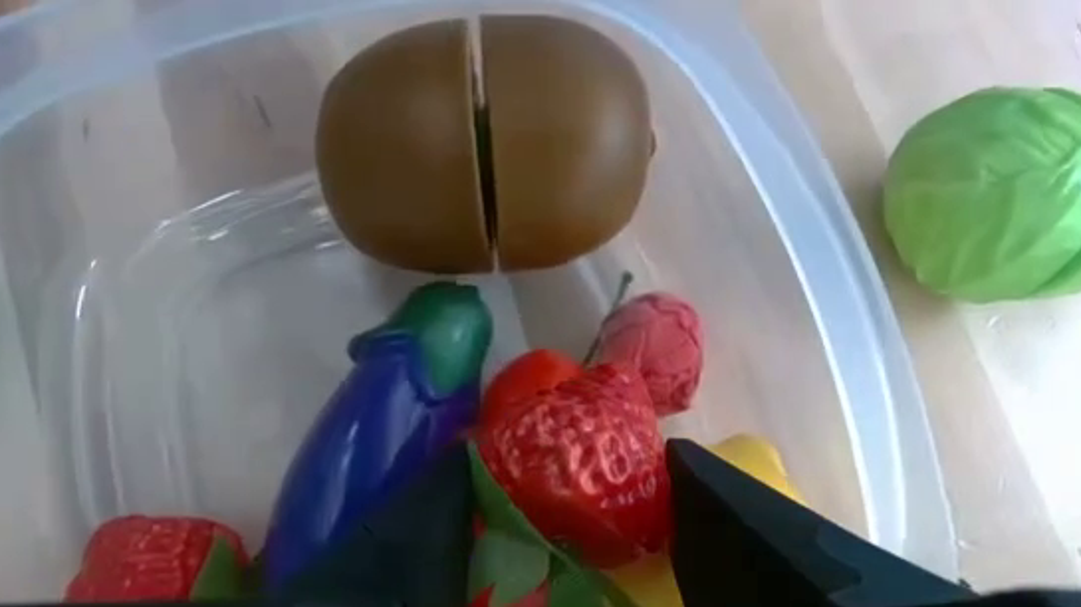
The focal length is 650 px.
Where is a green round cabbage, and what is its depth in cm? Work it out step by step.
Position in the image: (1008, 193)
Edges: (1010, 88), (1010, 300)
Apparent span = 300 - 88 = 212 px
True span ≈ 4.6 cm
Distance from the camera = focal length × true span / apparent span = 650 × 4.6 / 212 = 14.1 cm
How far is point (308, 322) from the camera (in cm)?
15.0
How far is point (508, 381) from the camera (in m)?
0.112
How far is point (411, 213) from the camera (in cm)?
11.7
